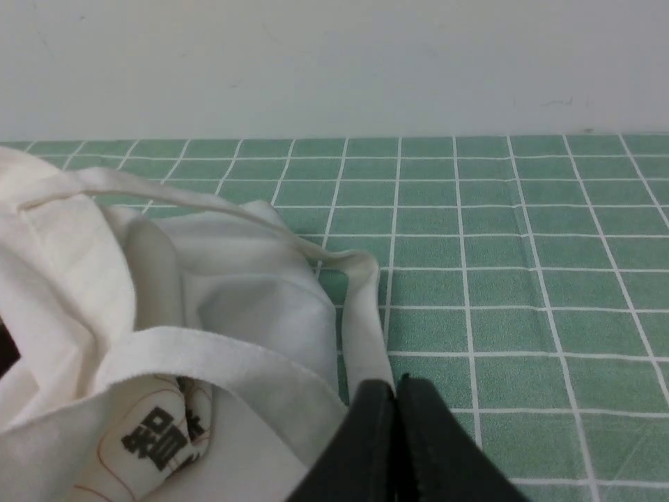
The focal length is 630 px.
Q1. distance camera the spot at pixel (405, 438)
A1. 9.5 cm.

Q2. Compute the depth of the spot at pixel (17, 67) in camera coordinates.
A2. 58.9 cm.

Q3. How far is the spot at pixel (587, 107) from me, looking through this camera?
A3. 53.5 cm.

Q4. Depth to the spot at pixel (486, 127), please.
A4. 56.6 cm.

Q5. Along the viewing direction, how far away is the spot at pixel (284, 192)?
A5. 52.3 cm.

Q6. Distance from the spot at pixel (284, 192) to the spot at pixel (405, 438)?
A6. 43.7 cm.

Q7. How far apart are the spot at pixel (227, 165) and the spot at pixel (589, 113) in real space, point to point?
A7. 31.9 cm.

